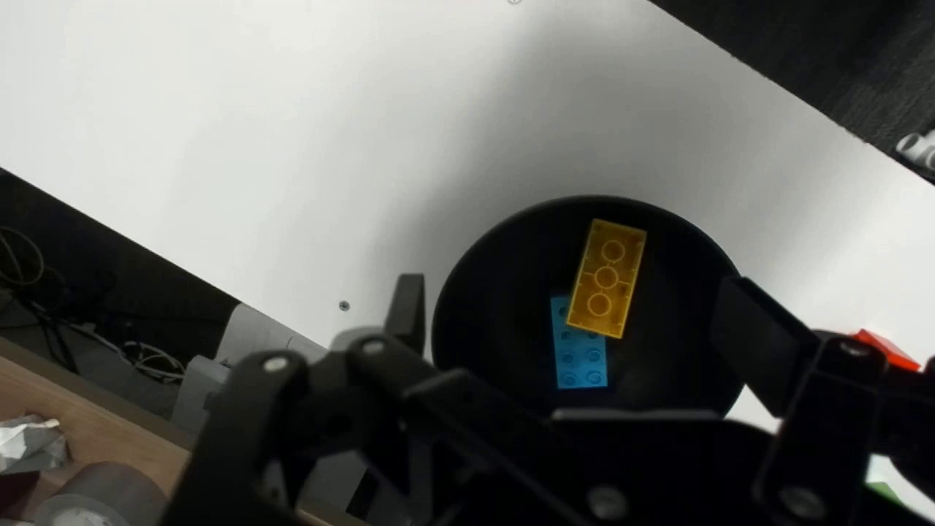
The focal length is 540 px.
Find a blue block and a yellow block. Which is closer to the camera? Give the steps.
Blue block: at (581, 358), depth ≈ 34.0 cm
Yellow block: at (606, 277), depth ≈ 29.6 cm
Compare the depths: 29.6 < 34.0
Answer: yellow block
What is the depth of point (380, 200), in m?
0.34
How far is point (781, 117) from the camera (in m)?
0.30
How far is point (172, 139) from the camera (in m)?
0.35
